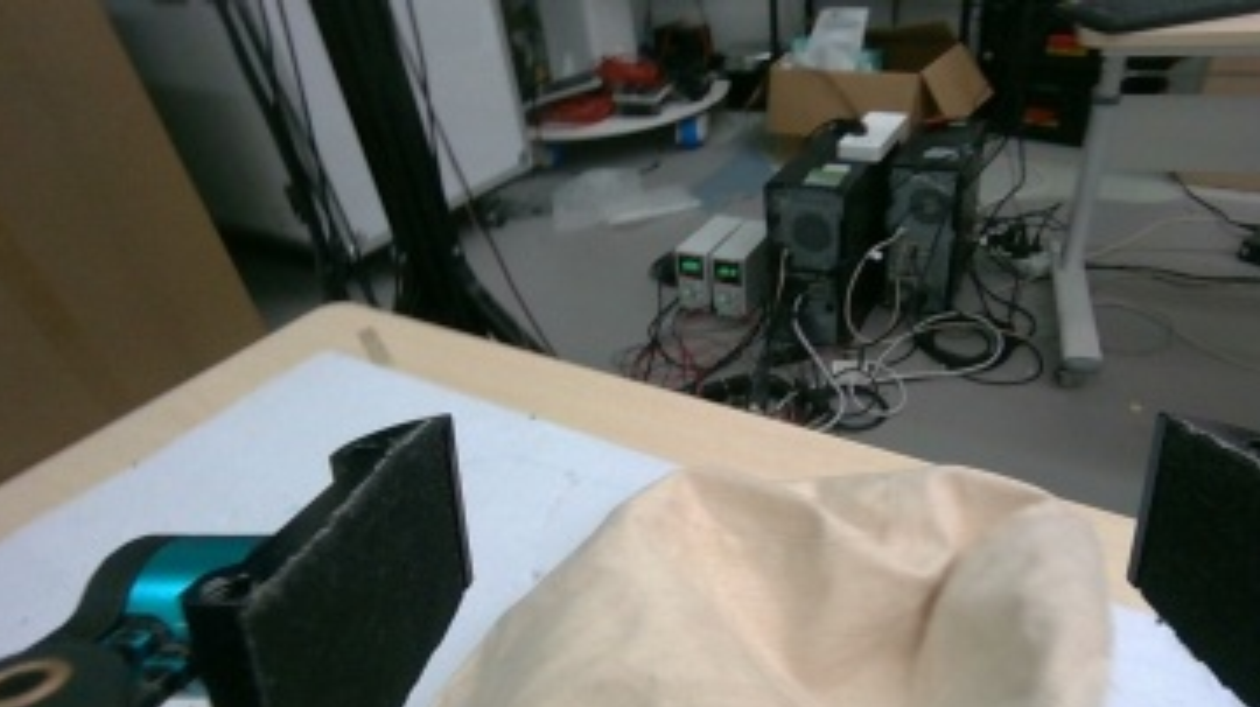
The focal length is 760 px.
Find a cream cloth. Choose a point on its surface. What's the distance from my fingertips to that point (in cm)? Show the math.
Where the fingertips would meet: at (777, 463), depth: about 11.2 cm
Cream cloth: at (803, 663), depth: about 28.9 cm
Forward = object depth - fingertip depth = 28.9 - 11.2 = 17.7 cm
Right of the fingertips: about 2.4 cm
Down from the fingertips: about 8.6 cm
Total distance = sqrt(forward^2 + right^2 + down^2) = sqrt(17.7^2 + 2.4^2 + 8.6^2) = 19.8 cm
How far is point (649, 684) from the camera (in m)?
0.236
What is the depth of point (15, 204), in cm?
131.8
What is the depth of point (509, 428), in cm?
43.8
